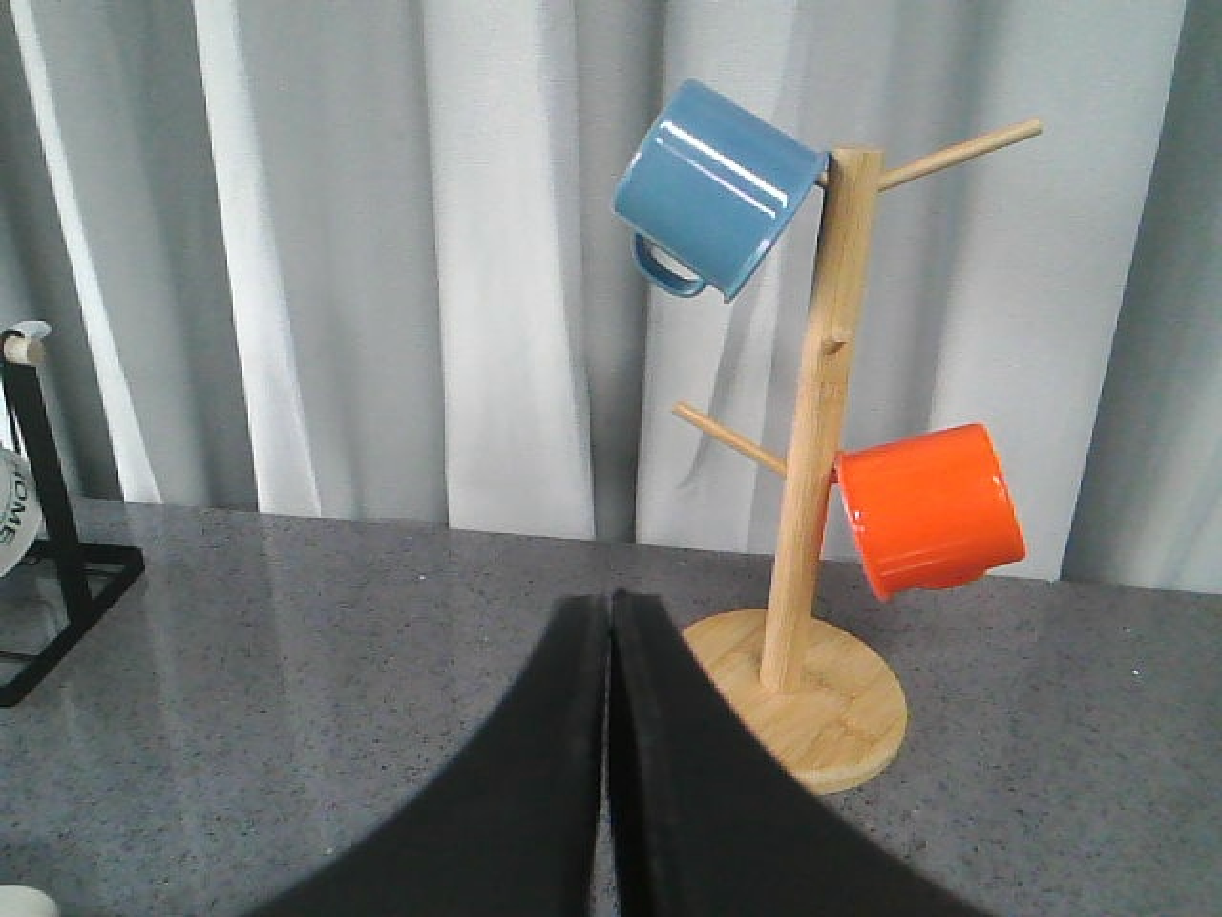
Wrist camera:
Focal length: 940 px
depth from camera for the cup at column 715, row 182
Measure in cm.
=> The distance between the lens and the cup at column 715, row 182 is 37.4cm.
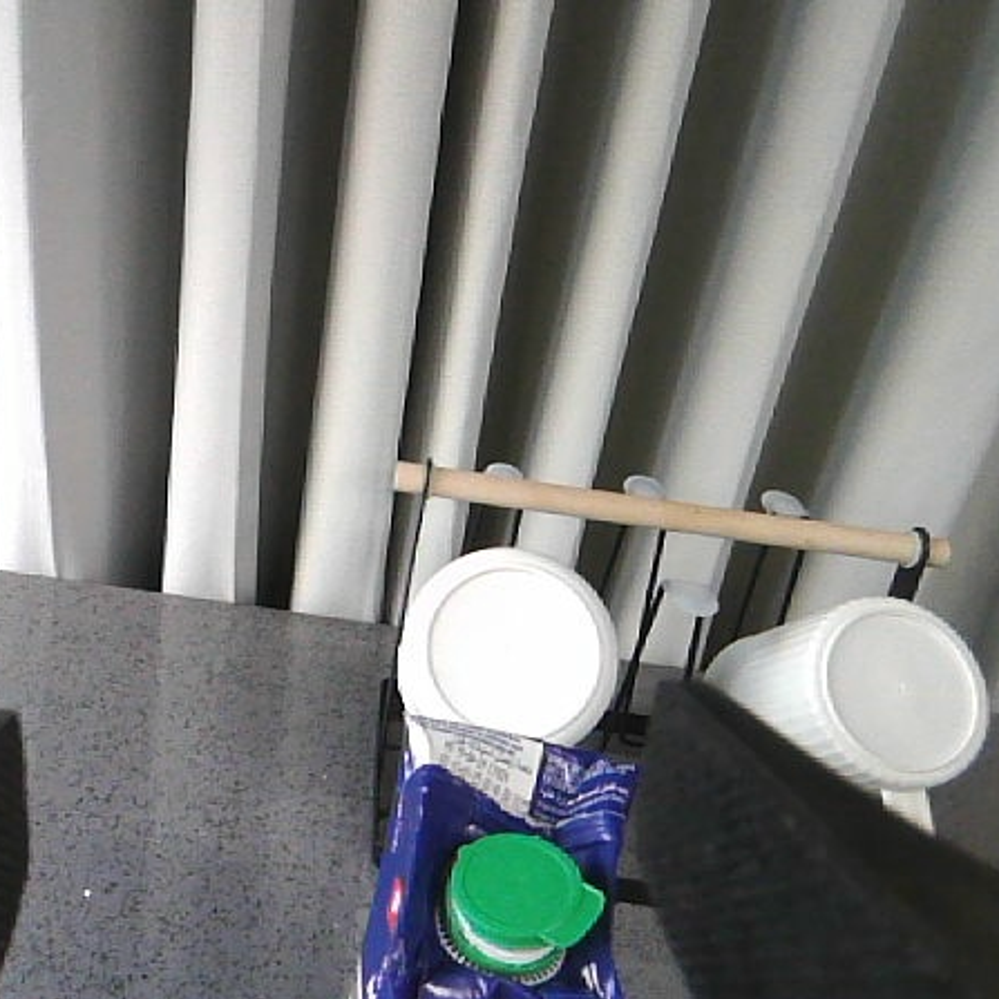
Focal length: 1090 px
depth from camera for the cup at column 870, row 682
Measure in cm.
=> The distance between the lens and the cup at column 870, row 682 is 42.9cm.
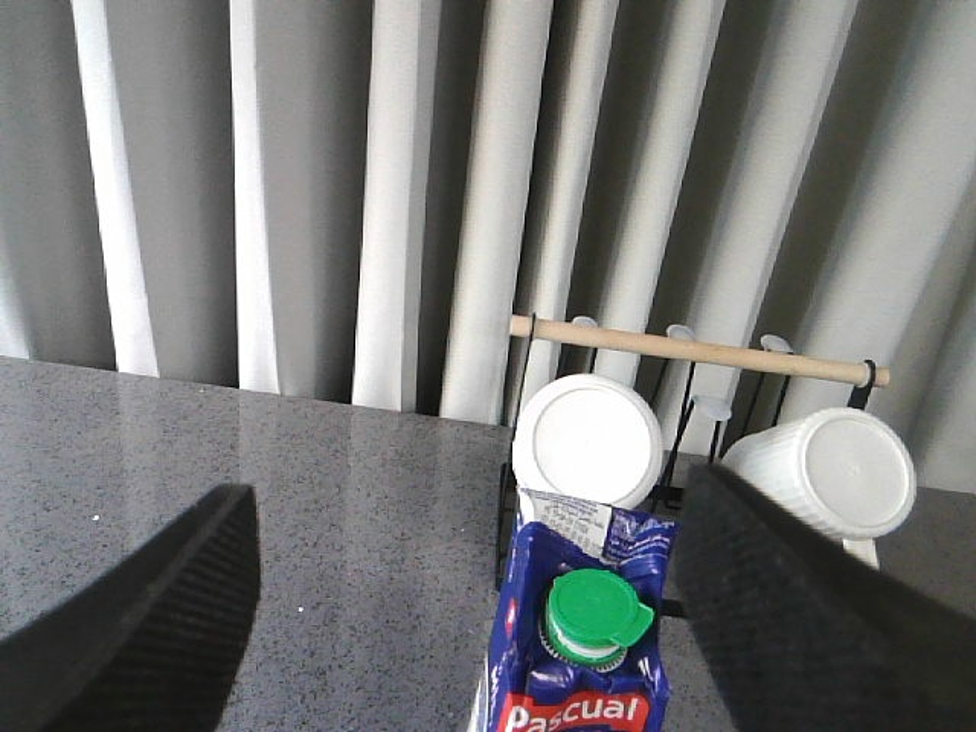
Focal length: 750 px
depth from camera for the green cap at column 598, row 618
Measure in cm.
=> The distance between the lens and the green cap at column 598, row 618 is 24.7cm.
